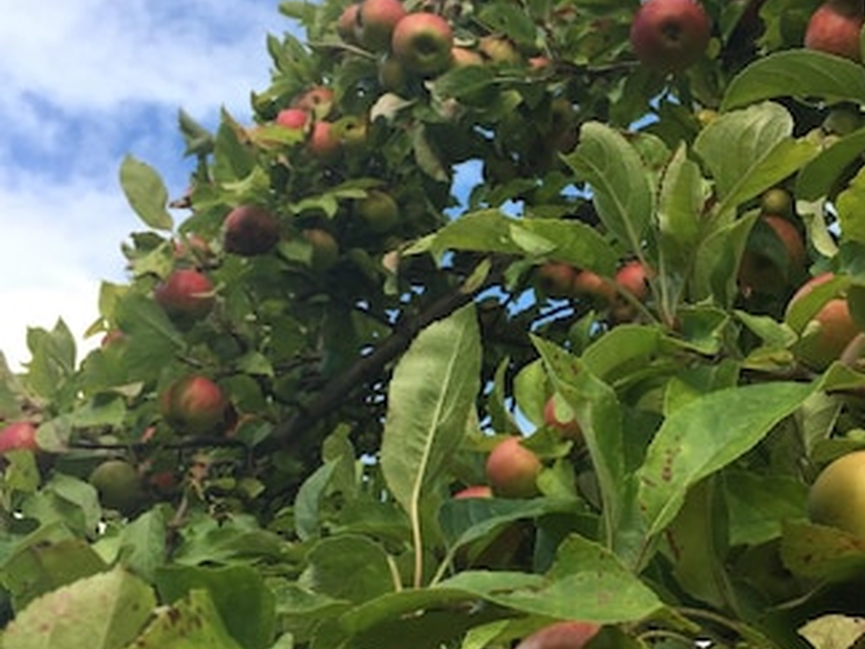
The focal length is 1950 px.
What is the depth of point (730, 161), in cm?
95.7
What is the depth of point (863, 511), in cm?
77.9
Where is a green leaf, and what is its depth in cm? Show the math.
Pixel: (431, 412)
Endpoints: (415, 583), (455, 311)
Span in the image = √((455 − 415)² + (583 − 311)²) = 275 px
True span ≈ 11.6 cm
Depth = focal length × true span / span in the image = 1950 × 11.6 / 275 = 82.3 cm
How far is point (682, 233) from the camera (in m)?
0.952
